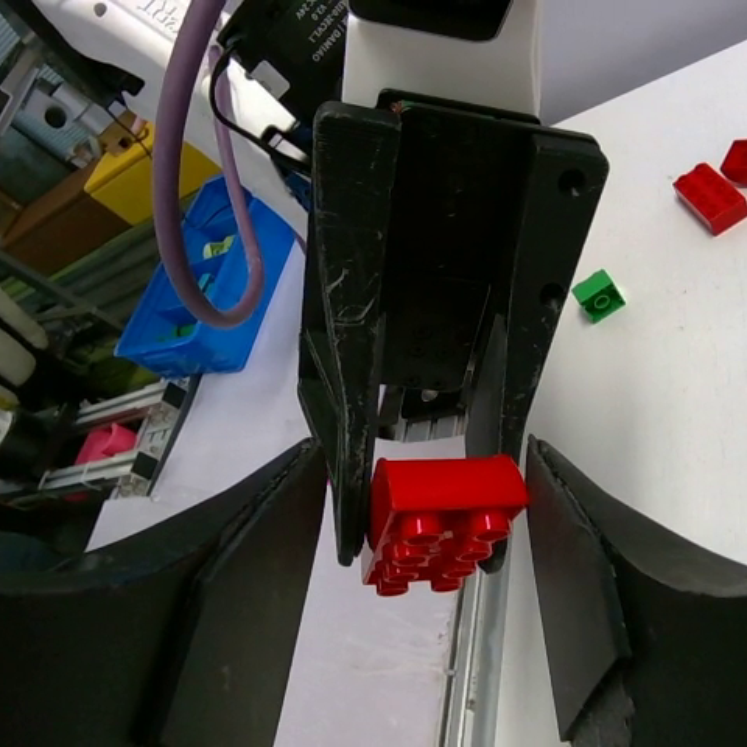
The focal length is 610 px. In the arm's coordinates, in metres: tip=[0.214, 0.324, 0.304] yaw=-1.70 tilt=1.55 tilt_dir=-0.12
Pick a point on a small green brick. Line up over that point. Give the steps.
Small green brick: at (598, 294)
Spot straight below the gripper: (704, 677)
Offset right in the picture ≈ -0.009 m
Offset up in the picture ≈ 0.288 m
Picture right, in the arm's axes = (cos(yaw), sin(yaw)) = (cos(-1.70), sin(-1.70)) = (-0.129, -0.992)
Picture up, in the arm's axes = (-sin(yaw), cos(yaw)) = (0.992, -0.129)
Move = offset right × picture right + offset up × picture up = -0.009 × (-0.129, -0.992) + 0.288 × (0.992, -0.129) = (0.287, -0.028) m
Goal = tip + move = (0.214, 0.324) + (0.287, -0.028) = (0.501, 0.296) m
Length of the move = √(0.287² + (-0.028)²) = 0.288 m
Already lined up (within 0.02 m)? 0.288 ≥ 0.02, so no
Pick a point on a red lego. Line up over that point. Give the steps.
Red lego: at (705, 190)
Spot straight below the gripper: (704, 677)
Offset right in the picture ≈ 0.095 m
Offset up in the picture ≈ 0.352 m
Picture right, in the arm's axes = (cos(yaw), sin(yaw)) = (cos(-1.70), sin(-1.70)) = (-0.129, -0.992)
Picture up, in the arm's axes = (-sin(yaw), cos(yaw)) = (0.992, -0.129)
Move = offset right × picture right + offset up × picture up = 0.095 × (-0.129, -0.992) + 0.352 × (0.992, -0.129) = (0.337, -0.140) m
Goal = tip + move = (0.214, 0.324) + (0.337, -0.140) = (0.551, 0.184) m
Length of the move = √(0.337² + (-0.140)²) = 0.365 m
Already lined up (within 0.02 m)? 0.365 ≥ 0.02, so no
